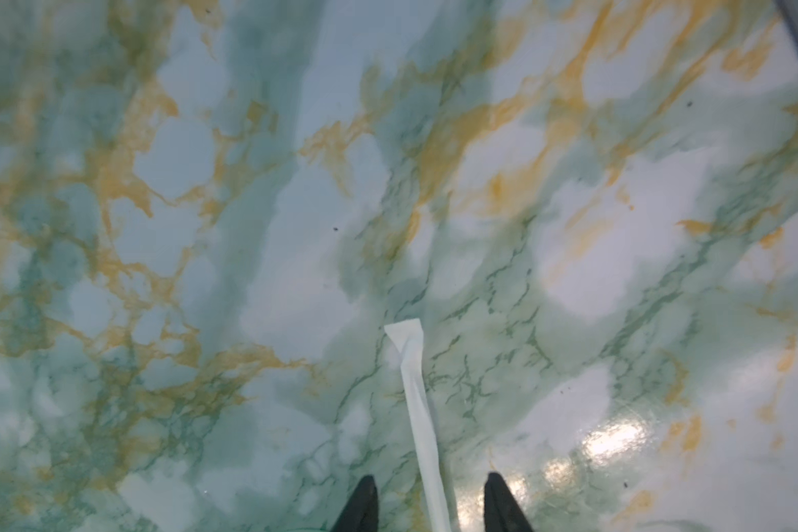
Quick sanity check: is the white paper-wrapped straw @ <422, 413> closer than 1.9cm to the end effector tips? no
